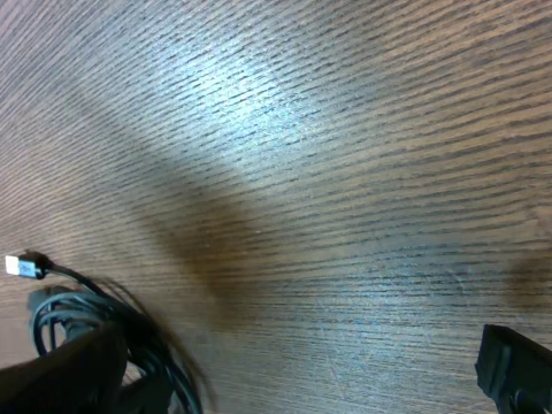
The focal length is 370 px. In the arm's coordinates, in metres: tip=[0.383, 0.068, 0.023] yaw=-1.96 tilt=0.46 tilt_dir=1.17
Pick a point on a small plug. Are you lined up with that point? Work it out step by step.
Small plug: pixel (29, 265)
Going straight down, the gripper lands at: (355, 272)
Error right in the image: about -0.220 m
Error up in the image: about -0.063 m
Image right, in the arm's axes = (cos(yaw), sin(yaw)) = (cos(-1.96), sin(-1.96)) = (-0.379, -0.925)
Image up, in the arm's axes = (-sin(yaw), cos(yaw)) = (0.925, -0.379)
Move = error right * image right + error up * image up = -0.220 * (-0.379, -0.925) + (-0.063) * (0.925, -0.379) = (0.025, 0.227) m
Target = tip + move = (0.383, 0.068) + (0.025, 0.227) = (0.408, 0.295) m
Length of the move = sqrt(0.025^2 + 0.227^2) = 0.228 m
Lined up (within 0.02 m)? 0.228 >= 0.02, so no
